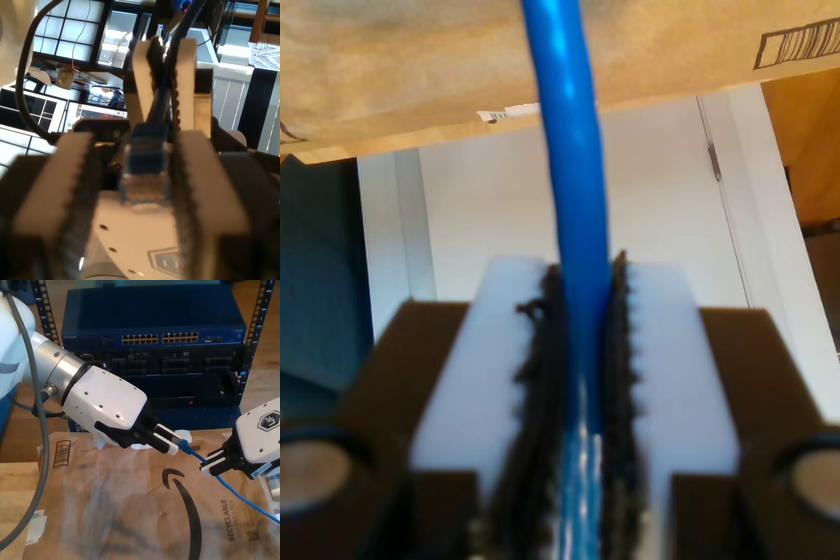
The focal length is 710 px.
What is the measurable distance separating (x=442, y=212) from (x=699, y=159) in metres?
0.713

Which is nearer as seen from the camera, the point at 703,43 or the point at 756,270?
the point at 703,43

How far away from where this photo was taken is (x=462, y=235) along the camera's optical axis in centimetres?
192.5

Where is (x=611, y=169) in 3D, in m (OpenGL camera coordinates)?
(0.137, 0.292, -1.872)

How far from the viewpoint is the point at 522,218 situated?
1.946 metres

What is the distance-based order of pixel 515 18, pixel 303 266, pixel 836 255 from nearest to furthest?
pixel 515 18, pixel 303 266, pixel 836 255

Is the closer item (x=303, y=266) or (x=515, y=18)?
(x=515, y=18)

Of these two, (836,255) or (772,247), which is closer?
(772,247)

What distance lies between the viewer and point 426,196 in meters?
1.961

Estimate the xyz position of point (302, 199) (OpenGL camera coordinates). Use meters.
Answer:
(-0.566, 0.176, -1.613)

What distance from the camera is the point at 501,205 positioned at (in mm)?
1959

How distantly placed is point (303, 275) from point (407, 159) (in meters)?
0.570

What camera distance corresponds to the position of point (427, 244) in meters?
1.910

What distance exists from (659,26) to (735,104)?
170.4cm

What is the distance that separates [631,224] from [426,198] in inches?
22.40

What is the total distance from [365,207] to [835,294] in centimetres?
207.7

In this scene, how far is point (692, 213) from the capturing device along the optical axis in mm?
1858

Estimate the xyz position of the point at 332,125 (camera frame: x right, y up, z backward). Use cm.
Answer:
(-13.5, 9.3, -43.7)

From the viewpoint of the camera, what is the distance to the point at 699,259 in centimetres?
180.8

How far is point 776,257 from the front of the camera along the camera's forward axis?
184.8cm

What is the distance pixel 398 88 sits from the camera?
0.415 m

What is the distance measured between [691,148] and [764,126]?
25.2 cm

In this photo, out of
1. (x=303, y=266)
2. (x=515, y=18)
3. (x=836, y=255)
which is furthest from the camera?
(x=836, y=255)
